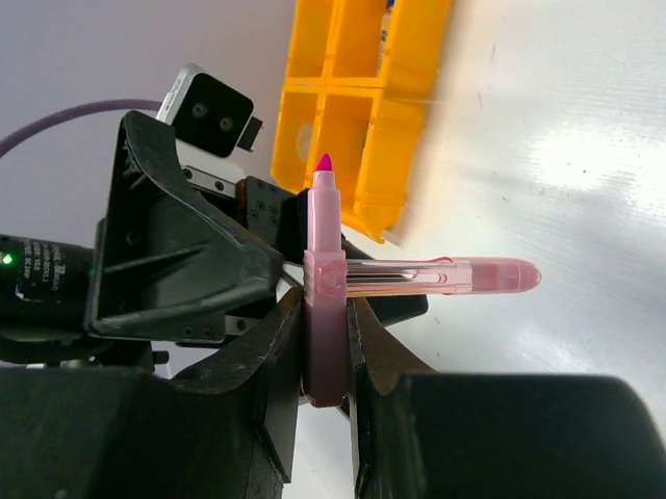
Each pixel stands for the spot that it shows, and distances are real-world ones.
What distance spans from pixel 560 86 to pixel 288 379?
37.3 cm

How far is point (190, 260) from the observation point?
0.146 m

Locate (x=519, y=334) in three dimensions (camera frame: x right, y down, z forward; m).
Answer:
(0.173, 0.085, 0.394)

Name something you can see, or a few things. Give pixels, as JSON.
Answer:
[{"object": "clear pink cap", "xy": [447, 277]}]

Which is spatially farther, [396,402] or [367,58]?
[367,58]

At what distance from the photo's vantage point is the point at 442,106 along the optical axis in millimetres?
472

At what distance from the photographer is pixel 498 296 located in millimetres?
413

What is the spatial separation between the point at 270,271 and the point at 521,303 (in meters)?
0.336

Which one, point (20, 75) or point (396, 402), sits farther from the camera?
point (20, 75)

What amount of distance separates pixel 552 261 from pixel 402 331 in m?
0.218

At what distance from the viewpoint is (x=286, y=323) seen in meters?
0.111

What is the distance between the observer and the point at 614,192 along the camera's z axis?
0.327 metres

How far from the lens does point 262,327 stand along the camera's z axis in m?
0.103

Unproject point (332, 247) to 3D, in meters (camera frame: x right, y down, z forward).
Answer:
(-0.003, 0.000, 0.125)

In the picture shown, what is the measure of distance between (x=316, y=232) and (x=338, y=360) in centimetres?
3.9

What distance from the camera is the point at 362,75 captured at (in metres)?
0.540

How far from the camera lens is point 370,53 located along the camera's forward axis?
53.6 centimetres

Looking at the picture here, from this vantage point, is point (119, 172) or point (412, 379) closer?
point (412, 379)
